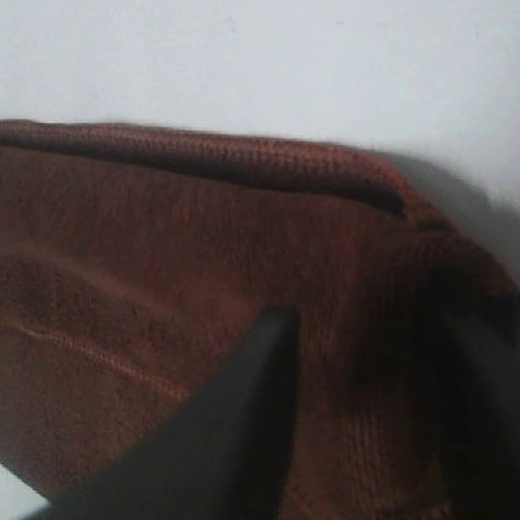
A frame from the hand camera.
Horizontally, the lifted towel at (118, 267) is offset from the gripper to the left.
The distance from the camera to the lifted towel at (118, 267) is 182 millimeters.
